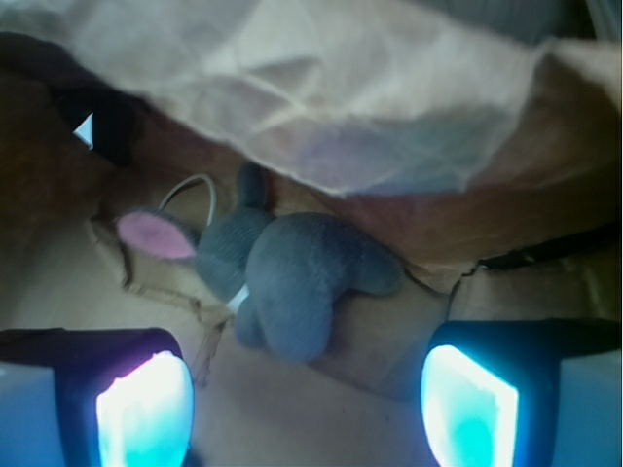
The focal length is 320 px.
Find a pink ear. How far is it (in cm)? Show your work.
Location: (148, 233)
Edge pixels: (119, 220), (195, 252)
Size in pixels = sqrt((195 - 119)**2 + (252 - 220)**2) = 82 px
True size ~ 2.7 cm
Depth = focal length * true size / size in pixels = 320 * 2.7 / 82 = 10.5 cm
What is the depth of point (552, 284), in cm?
8.2
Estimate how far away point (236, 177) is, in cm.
13.4
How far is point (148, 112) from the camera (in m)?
0.123
